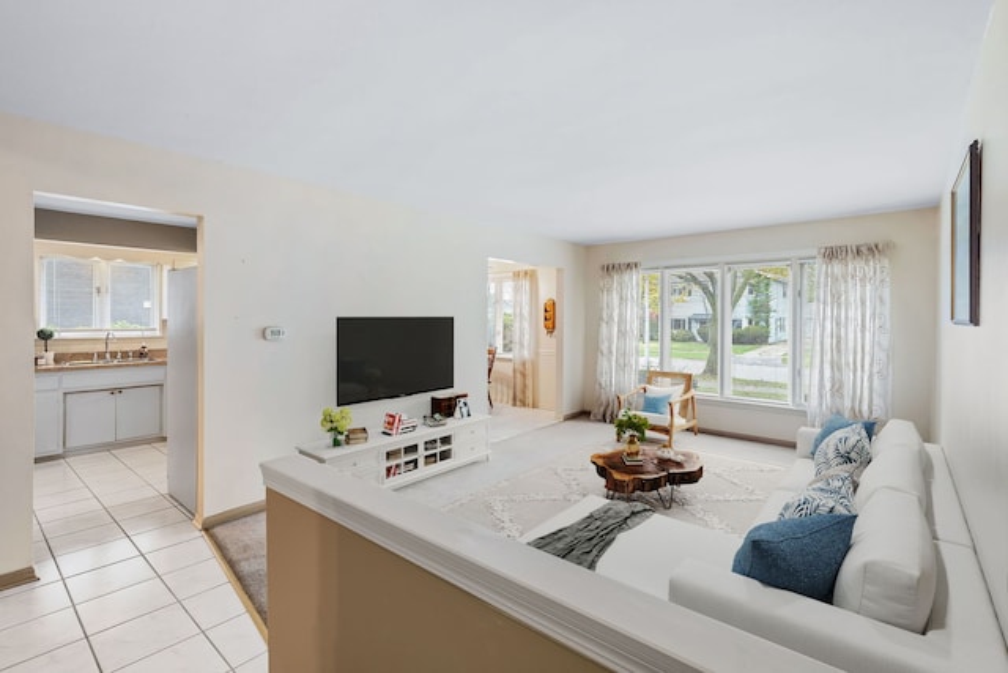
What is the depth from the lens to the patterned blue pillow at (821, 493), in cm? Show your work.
Edges: (777, 514), (854, 508)
True span across the view ≈ 31.6 cm
Span in pixels = √((854 − 777)² + (514 − 508)²) = 77 px
Focal length ≈ 480 px
Distance from the camera = focal length × true span / span in pixels = 480 × 31.6 / 77 = 197.0 cm
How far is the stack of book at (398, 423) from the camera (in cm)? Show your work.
Edges: (383, 423), (418, 426)
True span across the view ≈ 30.9 cm
Span in pixels = √((418 − 383)² + (426 − 423)²) = 35 px
Distance from the camera = focal length × true span / span in pixels = 480 × 30.9 / 35 = 423.8 cm
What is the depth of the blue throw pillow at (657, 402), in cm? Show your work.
Edges: (642, 403), (669, 403)
True span across the view ≈ 30.5 cm
Span in pixels = 669 − 642 = 27 px
Distance from the camera = focal length × true span / span in pixels = 480 × 30.5 / 27 = 542.2 cm
